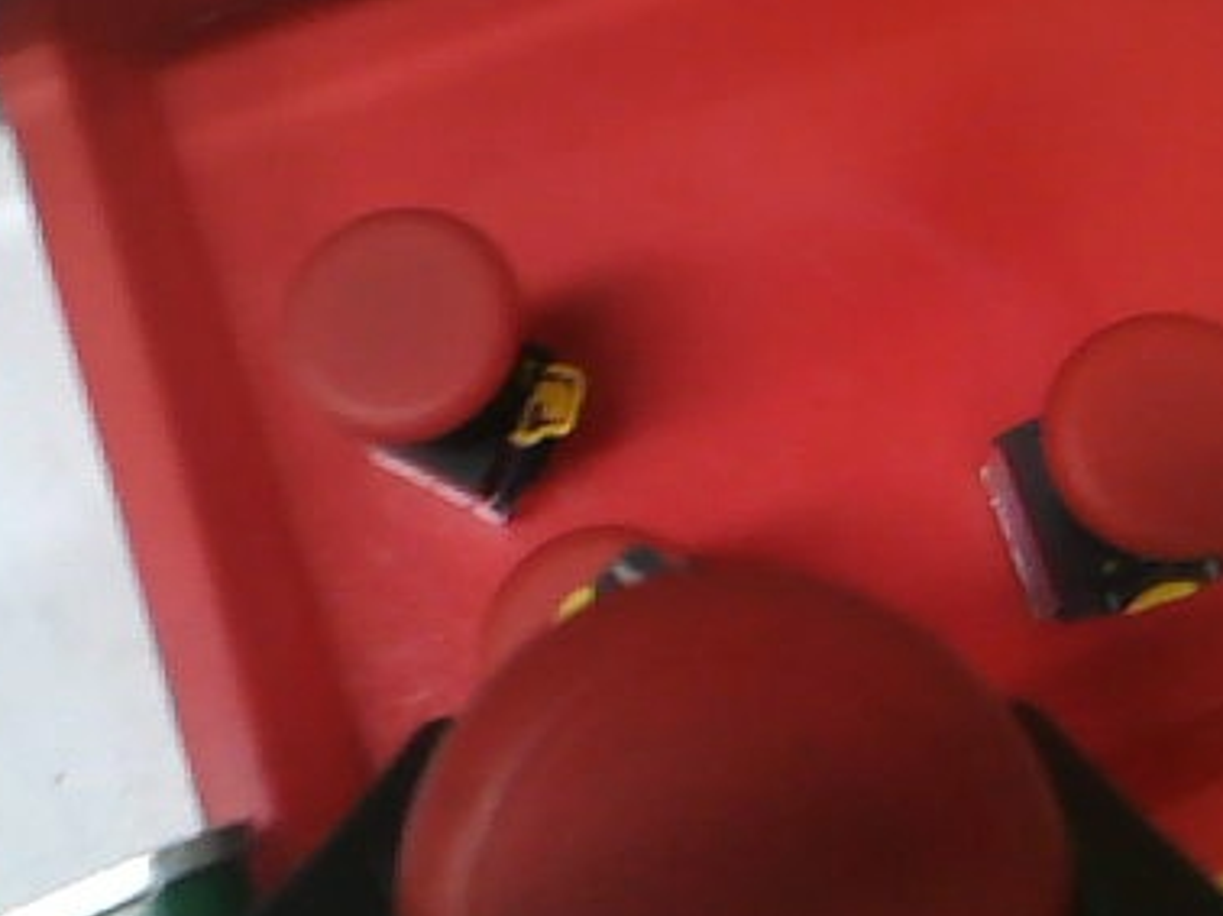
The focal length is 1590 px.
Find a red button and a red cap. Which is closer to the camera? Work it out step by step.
Red button: at (739, 872), depth ≈ 8.2 cm
Red cap: at (1169, 422), depth ≈ 23.8 cm
Compare the depths: 8.2 < 23.8
Closer: red button
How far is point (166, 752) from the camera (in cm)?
30.3
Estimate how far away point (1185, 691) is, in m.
0.303
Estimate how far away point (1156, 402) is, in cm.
23.9
